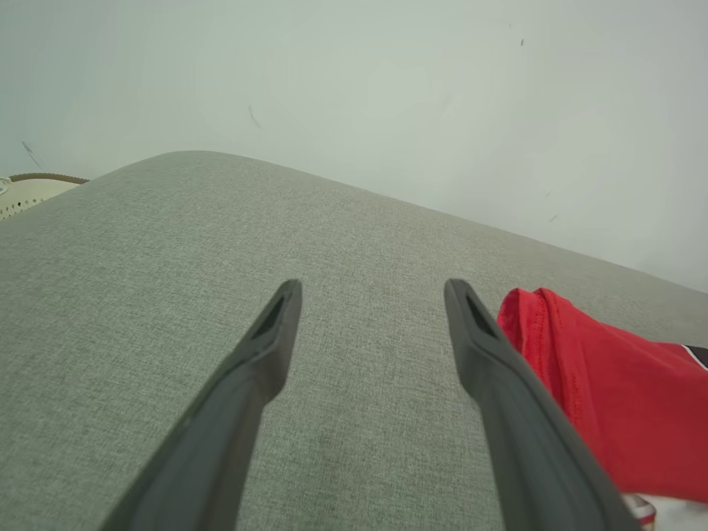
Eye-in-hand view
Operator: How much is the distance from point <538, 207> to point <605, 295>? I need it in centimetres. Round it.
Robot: 30 centimetres
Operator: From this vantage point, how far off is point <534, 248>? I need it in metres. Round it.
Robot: 0.43 metres
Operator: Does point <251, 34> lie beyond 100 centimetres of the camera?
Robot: no
